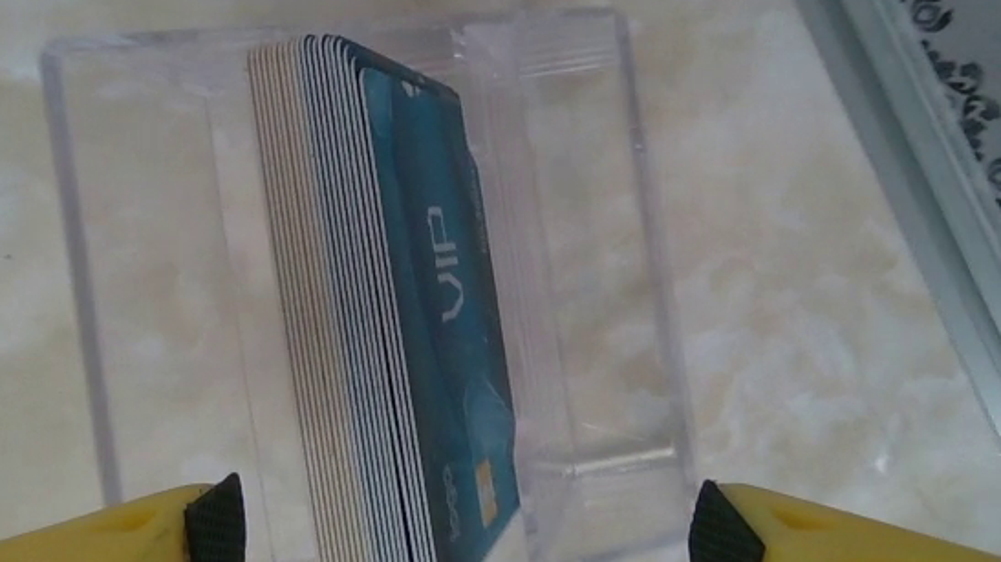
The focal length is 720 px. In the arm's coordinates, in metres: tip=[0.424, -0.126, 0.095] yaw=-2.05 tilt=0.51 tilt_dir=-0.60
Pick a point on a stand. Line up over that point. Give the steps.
Stand: at (150, 277)
Spot straight below the gripper: (456, 480)
Gap right in the picture ≈ -0.069 m
Gap up in the picture ≈ 0.033 m
Picture right, in the arm's axes = (cos(yaw), sin(yaw)) = (cos(-2.05), sin(-2.05)) = (-0.461, -0.887)
Picture up, in the arm's axes = (-sin(yaw), cos(yaw)) = (0.887, -0.461)
Move = gap right · picture right + gap up · picture up = -0.069 · (-0.461, -0.887) + 0.033 · (0.887, -0.461) = (0.061, 0.046) m
Target = tip + move = (0.424, -0.126) + (0.061, 0.046) = (0.485, -0.080) m
Length of the move = √(0.061² + 0.046²) = 0.076 m
Lined up already (within 0.02 m)? 0.076 ≥ 0.02, so no
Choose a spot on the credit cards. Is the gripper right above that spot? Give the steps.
Credit cards: at (398, 332)
Spot straight below the gripper: (456, 480)
Gap right in the picture ≈ -0.009 m
Gap up in the picture ≈ 0.024 m
Picture right, in the arm's axes = (cos(yaw), sin(yaw)) = (cos(-2.05), sin(-2.05)) = (-0.461, -0.887)
Picture up, in the arm's axes = (-sin(yaw), cos(yaw)) = (0.887, -0.461)
Move = gap right · picture right + gap up · picture up = -0.009 · (-0.461, -0.887) + 0.024 · (0.887, -0.461) = (0.025, -0.003) m
Target = tip + move = (0.424, -0.126) + (0.025, -0.003) = (0.449, -0.129) m
Length of the move = √(0.025² + (-0.003)²) = 0.025 m
Lined up (within 0.02 m)? 0.025 ≥ 0.02, so no
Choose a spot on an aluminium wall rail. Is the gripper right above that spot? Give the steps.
Aluminium wall rail: at (901, 110)
Spot straight below the gripper: (456, 480)
Gap right in the picture ≈ 0.159 m
Gap up in the picture ≈ 0.089 m
Picture right, in the arm's axes = (cos(yaw), sin(yaw)) = (cos(-2.05), sin(-2.05)) = (-0.461, -0.887)
Picture up, in the arm's axes = (-sin(yaw), cos(yaw)) = (0.887, -0.461)
Move = gap right · picture right + gap up · picture up = 0.159 · (-0.461, -0.887) + 0.089 · (0.887, -0.461) = (0.006, -0.182) m
Target = tip + move = (0.424, -0.126) + (0.006, -0.182) = (0.430, -0.308) m
Length of the move = √(0.006² + (-0.182)²) = 0.182 m
Lined up (within 0.02 m)? 0.182 ≥ 0.02, so no
